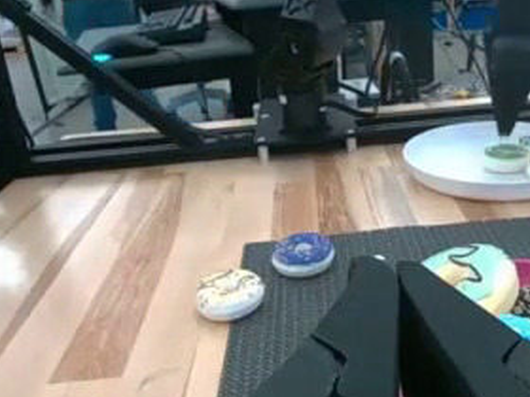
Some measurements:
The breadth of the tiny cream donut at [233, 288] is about 2 in.
